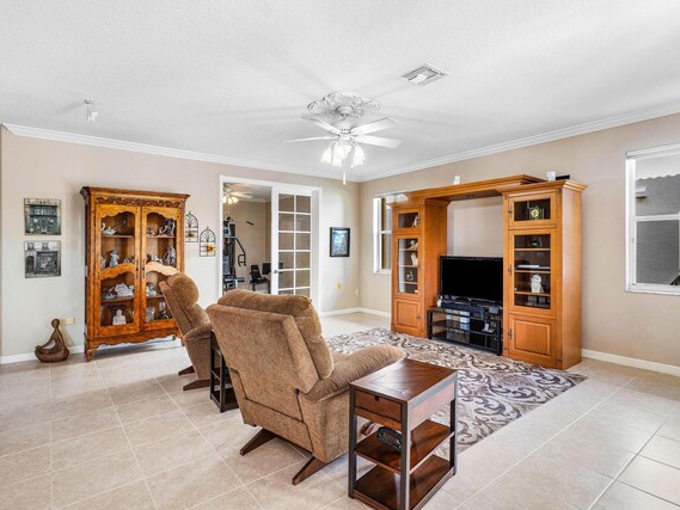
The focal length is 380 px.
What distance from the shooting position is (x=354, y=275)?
7464 millimetres

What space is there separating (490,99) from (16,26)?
3.65 metres

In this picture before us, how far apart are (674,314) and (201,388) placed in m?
4.71

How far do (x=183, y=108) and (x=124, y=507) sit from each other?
3.32m

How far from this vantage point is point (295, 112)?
3.86m

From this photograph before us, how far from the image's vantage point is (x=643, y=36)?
2494mm

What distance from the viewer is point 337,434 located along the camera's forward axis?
215cm

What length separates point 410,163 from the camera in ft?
20.3

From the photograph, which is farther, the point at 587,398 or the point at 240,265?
the point at 240,265

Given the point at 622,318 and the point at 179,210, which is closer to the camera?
the point at 622,318

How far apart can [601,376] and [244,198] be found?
25.8 ft

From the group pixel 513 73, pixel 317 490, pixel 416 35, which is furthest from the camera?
pixel 513 73

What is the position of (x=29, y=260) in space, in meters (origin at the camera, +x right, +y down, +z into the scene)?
(-3.65, 0.07, 4.44)

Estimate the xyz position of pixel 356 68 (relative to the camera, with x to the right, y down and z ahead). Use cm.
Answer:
(13, -144, 292)

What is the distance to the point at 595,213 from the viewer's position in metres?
4.29

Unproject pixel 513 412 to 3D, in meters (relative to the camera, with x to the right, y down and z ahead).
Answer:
(1.37, 1.24, 2.97)

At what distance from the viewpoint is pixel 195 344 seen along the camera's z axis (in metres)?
3.39

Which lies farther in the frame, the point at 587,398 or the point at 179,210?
the point at 179,210

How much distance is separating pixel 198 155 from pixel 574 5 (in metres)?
4.79

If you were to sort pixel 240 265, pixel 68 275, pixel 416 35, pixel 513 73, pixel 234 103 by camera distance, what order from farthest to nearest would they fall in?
pixel 240 265
pixel 68 275
pixel 234 103
pixel 513 73
pixel 416 35

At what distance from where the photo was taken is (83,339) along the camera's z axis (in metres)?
4.77

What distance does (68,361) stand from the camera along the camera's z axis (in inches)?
174

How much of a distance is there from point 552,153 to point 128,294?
5533 mm
